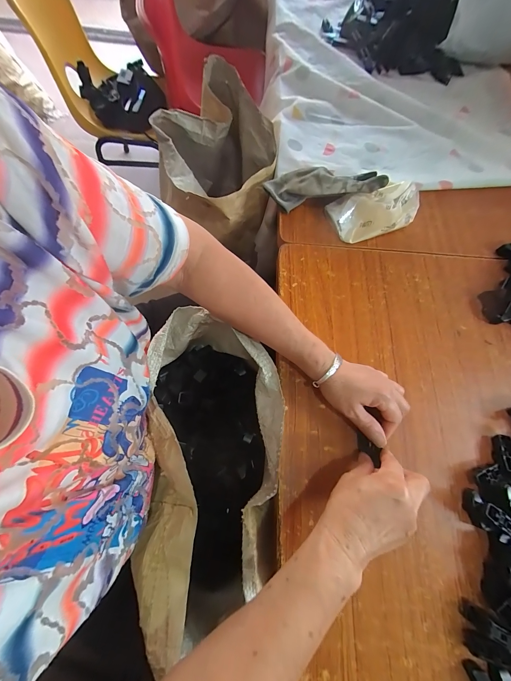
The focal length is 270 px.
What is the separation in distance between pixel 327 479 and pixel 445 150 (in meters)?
0.698

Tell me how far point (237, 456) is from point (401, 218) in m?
0.488

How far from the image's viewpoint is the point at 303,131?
0.560 meters

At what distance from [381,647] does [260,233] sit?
0.662m

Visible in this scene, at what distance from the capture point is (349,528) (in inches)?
10.00

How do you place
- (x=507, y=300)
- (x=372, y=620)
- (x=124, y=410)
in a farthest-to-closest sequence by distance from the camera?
(x=507, y=300)
(x=372, y=620)
(x=124, y=410)

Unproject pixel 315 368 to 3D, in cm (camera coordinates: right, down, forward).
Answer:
(7.7, 3.6, 33.9)

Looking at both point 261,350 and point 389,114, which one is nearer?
point 261,350

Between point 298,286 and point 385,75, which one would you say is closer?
point 298,286

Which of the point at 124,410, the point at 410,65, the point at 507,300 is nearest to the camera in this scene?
the point at 124,410

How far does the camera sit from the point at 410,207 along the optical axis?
1.469ft

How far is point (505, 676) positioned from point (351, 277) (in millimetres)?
522

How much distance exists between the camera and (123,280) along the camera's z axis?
258mm

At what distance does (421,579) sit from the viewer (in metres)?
0.327

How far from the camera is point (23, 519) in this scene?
17.2 cm

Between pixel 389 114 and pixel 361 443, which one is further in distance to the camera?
pixel 389 114

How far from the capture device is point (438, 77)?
0.659m

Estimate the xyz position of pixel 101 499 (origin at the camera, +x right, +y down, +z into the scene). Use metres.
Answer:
(-0.130, 0.134, 0.223)

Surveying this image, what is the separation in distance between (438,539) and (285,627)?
0.249 m

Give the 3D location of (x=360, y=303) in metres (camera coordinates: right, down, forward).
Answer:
(0.176, -0.062, 0.444)

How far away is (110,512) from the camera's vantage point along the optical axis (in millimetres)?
241

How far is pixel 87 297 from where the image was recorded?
0.692ft

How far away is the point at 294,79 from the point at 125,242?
0.661m
